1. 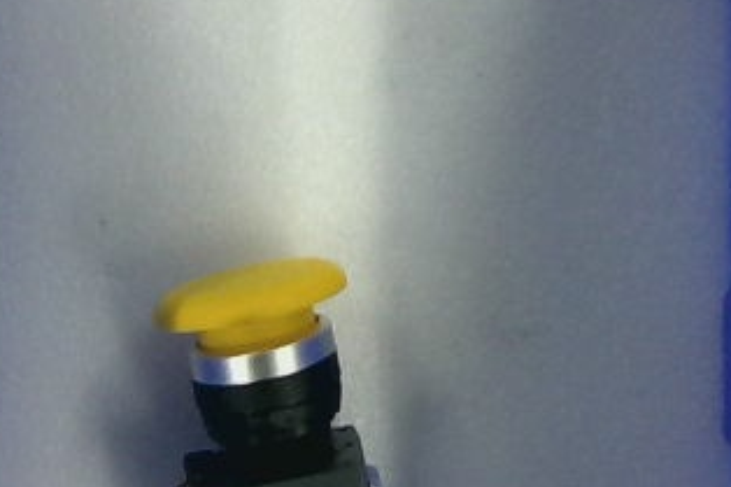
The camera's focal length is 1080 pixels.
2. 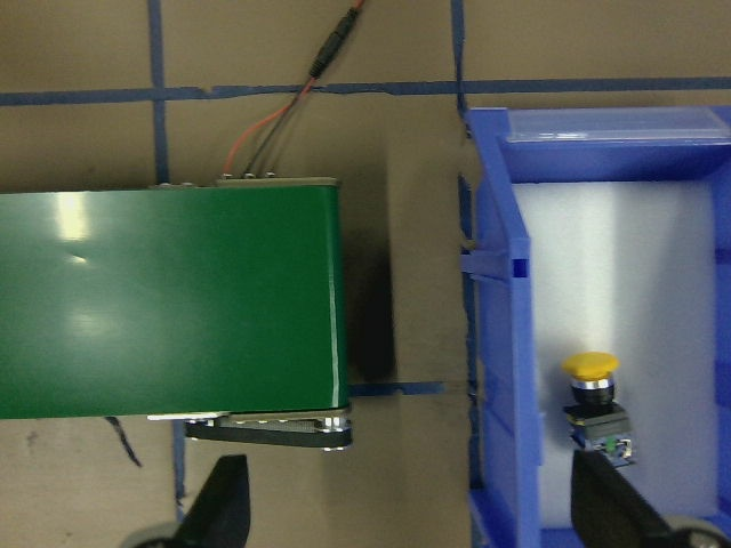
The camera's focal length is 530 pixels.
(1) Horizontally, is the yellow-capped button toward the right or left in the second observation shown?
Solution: Right.
